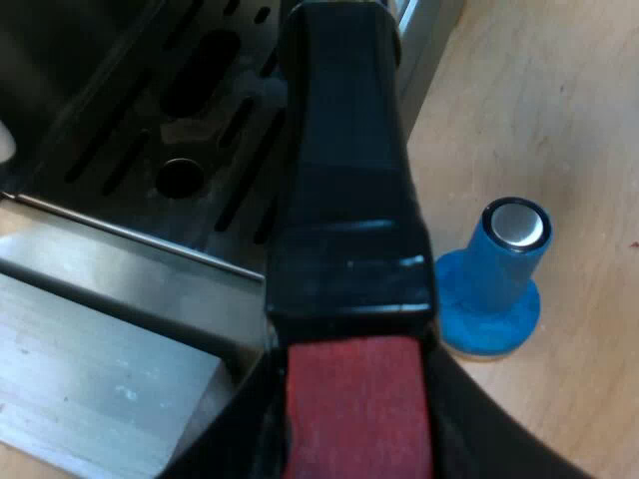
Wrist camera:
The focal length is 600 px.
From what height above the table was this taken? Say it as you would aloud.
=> Ten inches.
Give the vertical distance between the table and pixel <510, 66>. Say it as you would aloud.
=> Zero inches.
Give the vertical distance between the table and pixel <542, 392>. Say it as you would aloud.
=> Zero inches.
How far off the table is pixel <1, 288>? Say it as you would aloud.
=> Two inches.
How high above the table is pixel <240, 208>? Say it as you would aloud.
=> Two inches.
